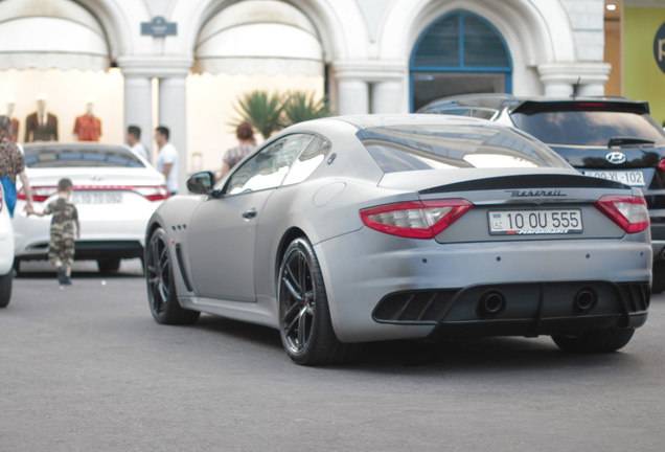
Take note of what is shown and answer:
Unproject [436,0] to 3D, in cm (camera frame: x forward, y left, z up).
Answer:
(2352, -201, 435)

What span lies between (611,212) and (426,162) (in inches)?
38.9

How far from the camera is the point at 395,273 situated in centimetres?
593

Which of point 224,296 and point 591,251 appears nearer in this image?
point 591,251

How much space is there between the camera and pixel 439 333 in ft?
19.7

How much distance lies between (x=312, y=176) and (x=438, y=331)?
1.32m

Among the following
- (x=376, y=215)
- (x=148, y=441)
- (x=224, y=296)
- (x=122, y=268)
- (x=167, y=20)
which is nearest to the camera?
(x=148, y=441)

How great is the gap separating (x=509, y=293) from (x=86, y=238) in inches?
321

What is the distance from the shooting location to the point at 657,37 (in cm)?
2605

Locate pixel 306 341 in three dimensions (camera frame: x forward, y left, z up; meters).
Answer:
(6.47, 0.14, -0.61)

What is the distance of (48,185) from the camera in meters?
13.2

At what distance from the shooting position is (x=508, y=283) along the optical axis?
5965mm

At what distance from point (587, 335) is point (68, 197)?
7.27 m

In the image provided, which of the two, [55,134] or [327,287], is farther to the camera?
[55,134]

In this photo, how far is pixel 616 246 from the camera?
6.24 metres

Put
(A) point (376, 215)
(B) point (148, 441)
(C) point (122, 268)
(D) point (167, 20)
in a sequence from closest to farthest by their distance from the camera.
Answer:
1. (B) point (148, 441)
2. (A) point (376, 215)
3. (C) point (122, 268)
4. (D) point (167, 20)

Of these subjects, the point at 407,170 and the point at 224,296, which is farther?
the point at 224,296

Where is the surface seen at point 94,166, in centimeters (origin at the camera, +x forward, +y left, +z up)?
(1379, 269, 67)

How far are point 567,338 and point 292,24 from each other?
1628 cm

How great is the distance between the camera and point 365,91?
76.1 feet

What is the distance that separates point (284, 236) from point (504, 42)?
18519 millimetres

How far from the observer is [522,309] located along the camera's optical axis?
6.04 meters

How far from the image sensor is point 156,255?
8.98 meters
